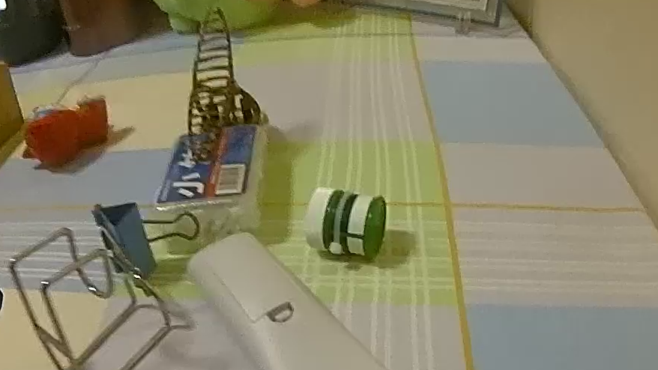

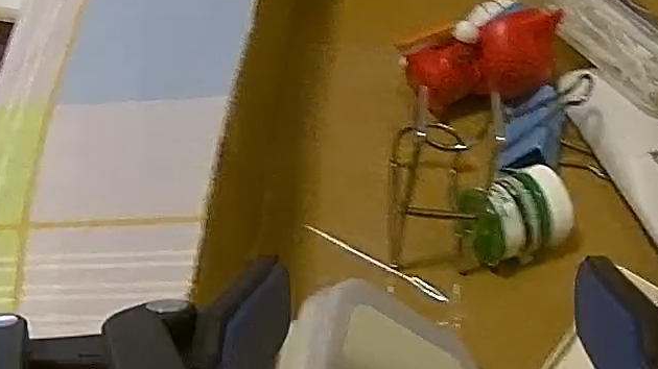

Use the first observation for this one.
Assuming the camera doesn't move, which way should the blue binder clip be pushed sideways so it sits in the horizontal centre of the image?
right

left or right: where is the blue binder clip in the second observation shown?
right

